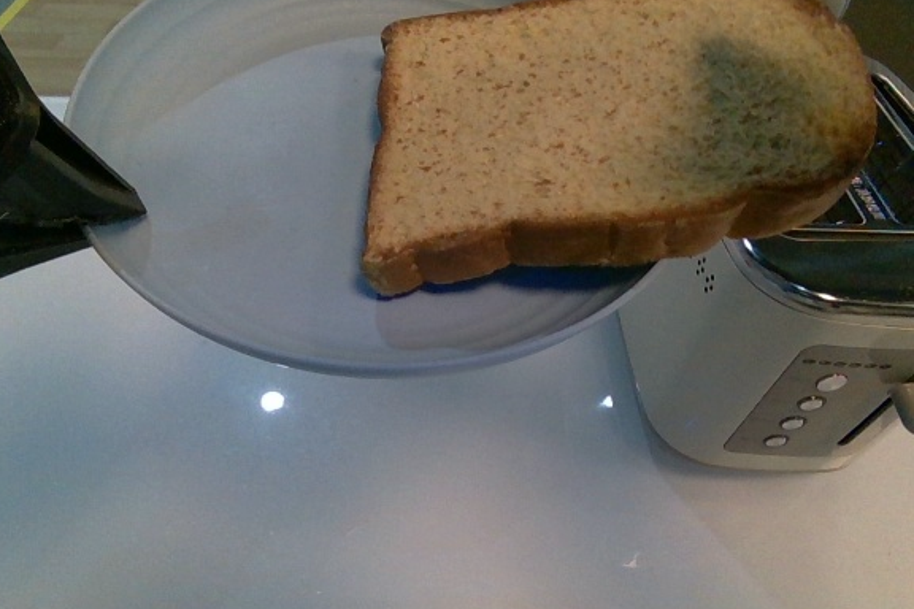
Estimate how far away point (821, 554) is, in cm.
42.8
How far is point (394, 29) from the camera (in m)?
0.230
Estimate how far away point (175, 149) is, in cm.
22.0
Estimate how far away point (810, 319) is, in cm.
30.2
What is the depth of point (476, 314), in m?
0.185
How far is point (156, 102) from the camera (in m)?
0.225
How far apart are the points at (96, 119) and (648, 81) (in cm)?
17.6
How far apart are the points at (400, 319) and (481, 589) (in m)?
0.282
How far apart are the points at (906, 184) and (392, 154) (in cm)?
36.6
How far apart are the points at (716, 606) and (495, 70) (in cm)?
36.8
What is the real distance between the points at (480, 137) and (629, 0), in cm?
7.5
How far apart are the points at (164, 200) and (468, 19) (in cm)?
12.5
